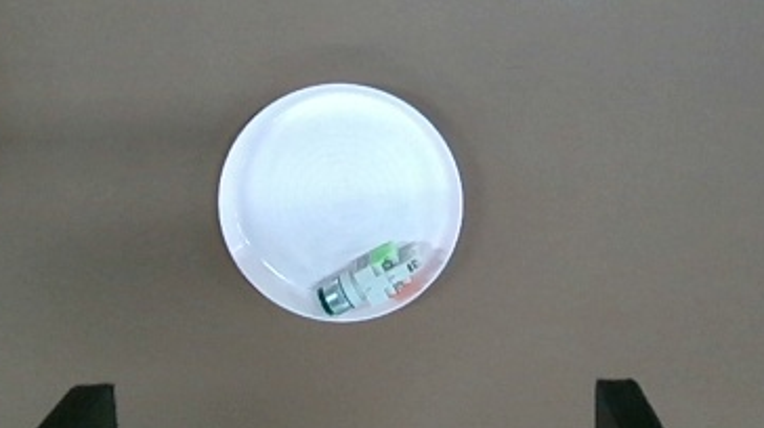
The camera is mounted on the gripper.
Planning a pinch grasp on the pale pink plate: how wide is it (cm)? 18.5
